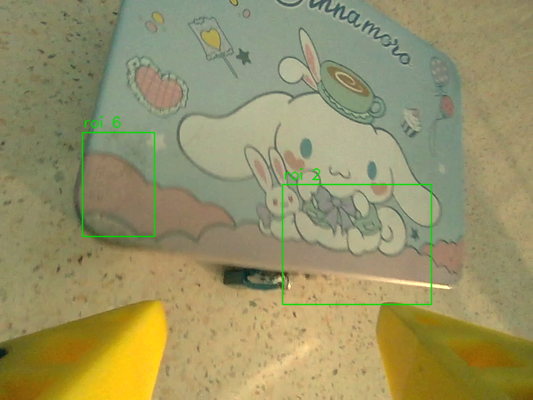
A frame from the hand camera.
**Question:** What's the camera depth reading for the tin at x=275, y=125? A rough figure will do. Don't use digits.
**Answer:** One hundred nineteen millimetres

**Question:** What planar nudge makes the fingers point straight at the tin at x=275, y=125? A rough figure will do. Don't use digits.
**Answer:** One millimetre to the right / forty-three millimetres up

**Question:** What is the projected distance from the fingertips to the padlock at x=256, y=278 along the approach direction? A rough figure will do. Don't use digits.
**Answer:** Fifty-six millimetres

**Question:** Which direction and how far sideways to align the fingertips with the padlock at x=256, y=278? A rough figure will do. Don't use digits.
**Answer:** Seven millimetres to the left

